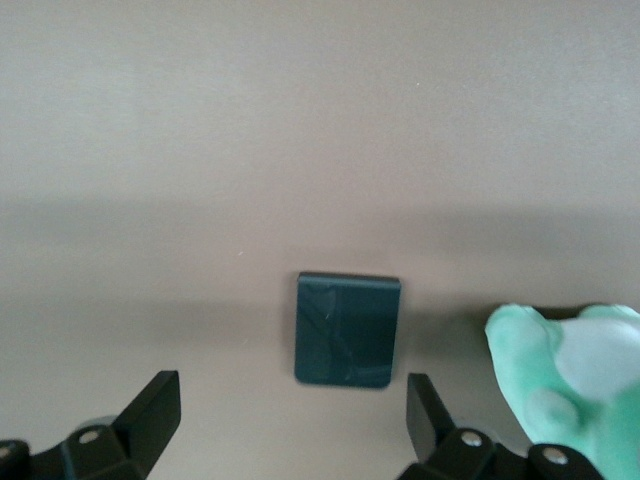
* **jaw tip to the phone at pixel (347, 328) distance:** 11.7 cm
